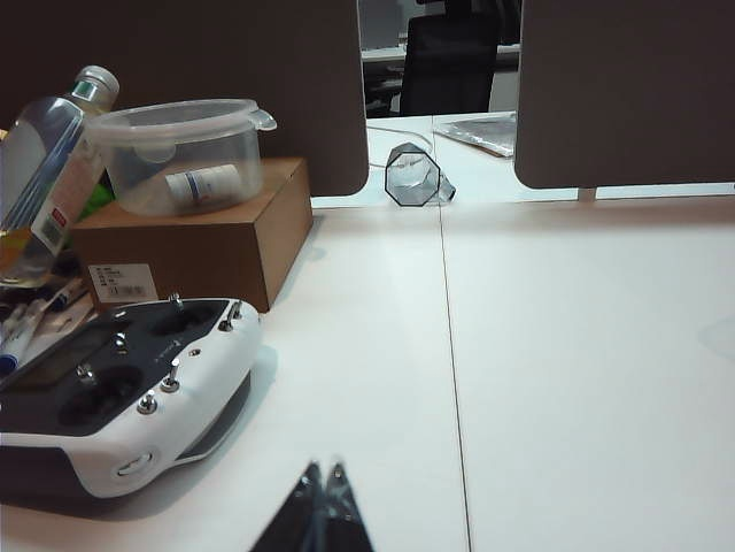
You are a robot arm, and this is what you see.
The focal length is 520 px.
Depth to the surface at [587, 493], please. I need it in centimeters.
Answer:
29.6 cm.
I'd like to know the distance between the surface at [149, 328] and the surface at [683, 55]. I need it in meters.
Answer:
0.650 m.
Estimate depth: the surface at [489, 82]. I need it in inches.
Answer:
92.8 in.
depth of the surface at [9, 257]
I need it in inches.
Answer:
15.3 in.
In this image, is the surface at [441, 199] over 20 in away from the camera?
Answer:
Yep.
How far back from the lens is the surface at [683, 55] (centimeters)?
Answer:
61.7 cm.
